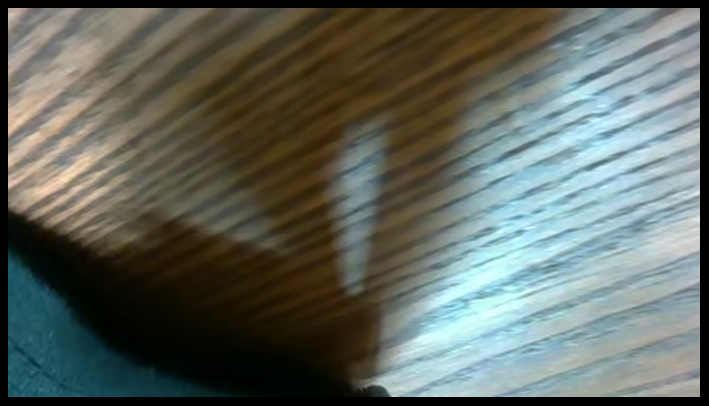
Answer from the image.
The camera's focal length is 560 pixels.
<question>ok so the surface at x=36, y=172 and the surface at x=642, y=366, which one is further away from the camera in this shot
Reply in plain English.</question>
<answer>The surface at x=642, y=366 is the more distant one.</answer>
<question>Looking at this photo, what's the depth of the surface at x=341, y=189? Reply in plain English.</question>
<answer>I'd estimate 0.074 m.</answer>
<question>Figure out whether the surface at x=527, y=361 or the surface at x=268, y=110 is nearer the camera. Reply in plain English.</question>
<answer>The surface at x=268, y=110 is closer.</answer>
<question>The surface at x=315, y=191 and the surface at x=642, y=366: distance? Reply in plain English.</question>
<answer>Looks like 0.067 m.</answer>
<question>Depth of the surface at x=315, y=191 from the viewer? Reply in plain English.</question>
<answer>Looks like 0.074 m.</answer>
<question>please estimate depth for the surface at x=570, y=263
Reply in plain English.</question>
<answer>Approximately 0.081 m.</answer>
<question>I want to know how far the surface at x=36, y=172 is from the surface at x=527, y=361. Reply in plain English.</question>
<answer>I'd say 0.082 m.</answer>
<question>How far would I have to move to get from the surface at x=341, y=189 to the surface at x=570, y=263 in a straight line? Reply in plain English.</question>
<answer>Around 0.035 m.</answer>
